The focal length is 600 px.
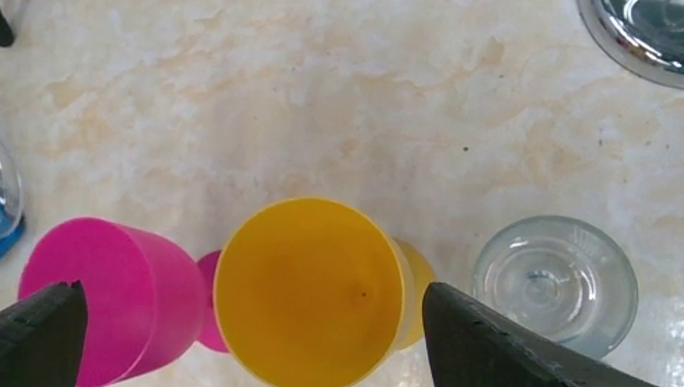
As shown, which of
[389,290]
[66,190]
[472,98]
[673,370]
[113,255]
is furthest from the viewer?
[66,190]

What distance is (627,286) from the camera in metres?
0.27

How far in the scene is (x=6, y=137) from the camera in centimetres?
51.1

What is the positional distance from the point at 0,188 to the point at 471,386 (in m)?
0.49

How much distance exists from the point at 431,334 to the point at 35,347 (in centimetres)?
8.8

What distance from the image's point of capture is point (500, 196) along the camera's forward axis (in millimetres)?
399

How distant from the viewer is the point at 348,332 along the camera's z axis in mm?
270

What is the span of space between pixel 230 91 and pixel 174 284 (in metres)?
0.21

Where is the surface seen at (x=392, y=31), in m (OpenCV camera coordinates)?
(0.034, -0.114, 0.435)

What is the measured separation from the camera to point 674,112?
383mm

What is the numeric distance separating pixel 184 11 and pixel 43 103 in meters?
0.15

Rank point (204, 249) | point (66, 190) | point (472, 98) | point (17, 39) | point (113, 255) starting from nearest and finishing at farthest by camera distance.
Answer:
point (113, 255)
point (472, 98)
point (204, 249)
point (66, 190)
point (17, 39)

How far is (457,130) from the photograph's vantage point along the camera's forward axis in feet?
1.35

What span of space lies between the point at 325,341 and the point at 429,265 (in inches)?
5.75

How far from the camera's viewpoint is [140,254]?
10.75 inches

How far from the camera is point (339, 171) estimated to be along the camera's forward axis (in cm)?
42.8

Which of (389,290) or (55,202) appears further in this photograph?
(55,202)

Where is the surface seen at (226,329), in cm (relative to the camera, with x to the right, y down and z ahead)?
(-5.1, 5.9, 25.7)

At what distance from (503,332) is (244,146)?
0.36 m

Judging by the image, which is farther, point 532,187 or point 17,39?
point 17,39

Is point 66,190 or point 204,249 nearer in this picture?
point 204,249

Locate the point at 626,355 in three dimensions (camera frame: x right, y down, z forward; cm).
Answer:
(16.3, 9.4, 36.8)

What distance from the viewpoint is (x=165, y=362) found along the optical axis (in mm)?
297
